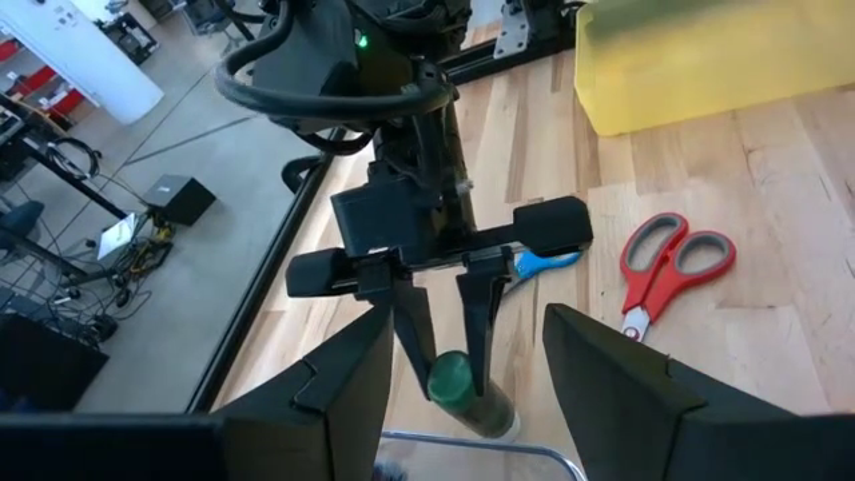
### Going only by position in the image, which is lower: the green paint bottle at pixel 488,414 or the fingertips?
the green paint bottle at pixel 488,414

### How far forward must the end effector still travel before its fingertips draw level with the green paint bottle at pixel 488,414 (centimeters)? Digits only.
12.1

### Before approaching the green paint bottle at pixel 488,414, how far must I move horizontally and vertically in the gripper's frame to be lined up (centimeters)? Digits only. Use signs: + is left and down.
[-2.5, 13.6]

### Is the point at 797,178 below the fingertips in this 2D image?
no

